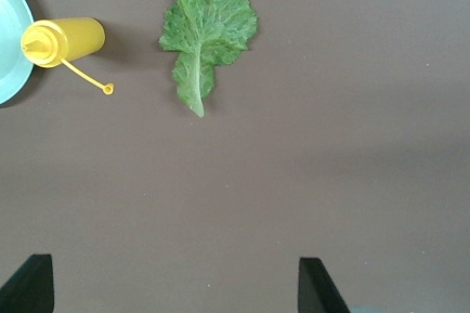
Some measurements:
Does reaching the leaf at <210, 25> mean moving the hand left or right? Right
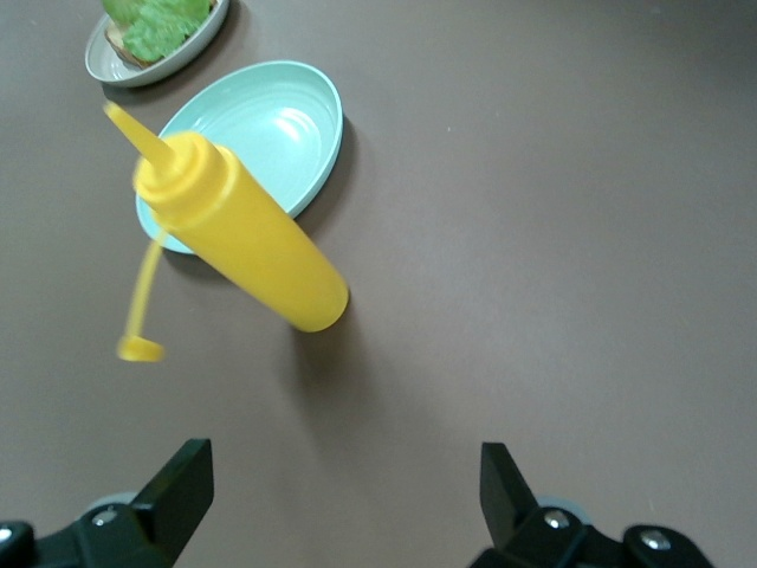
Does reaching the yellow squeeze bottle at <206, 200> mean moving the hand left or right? Left
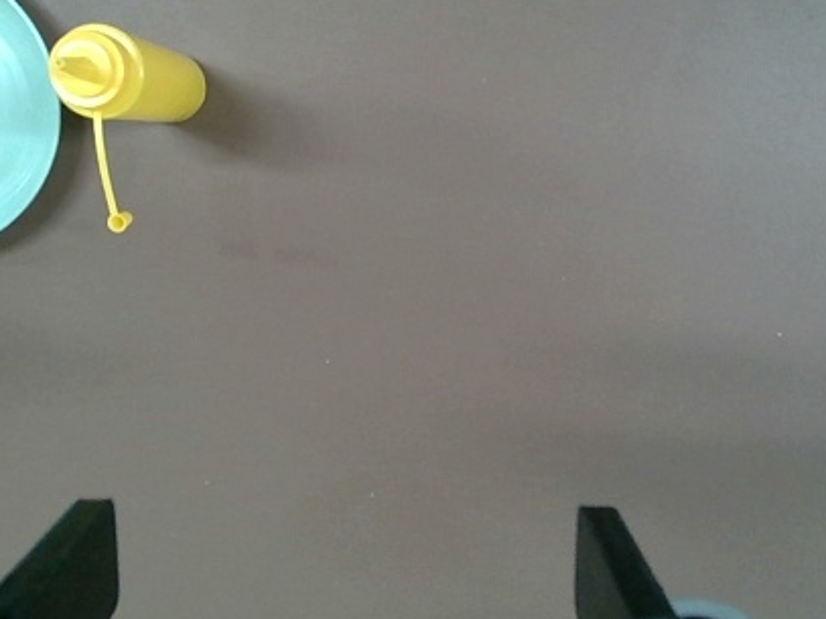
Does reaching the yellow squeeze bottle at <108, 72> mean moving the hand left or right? Left
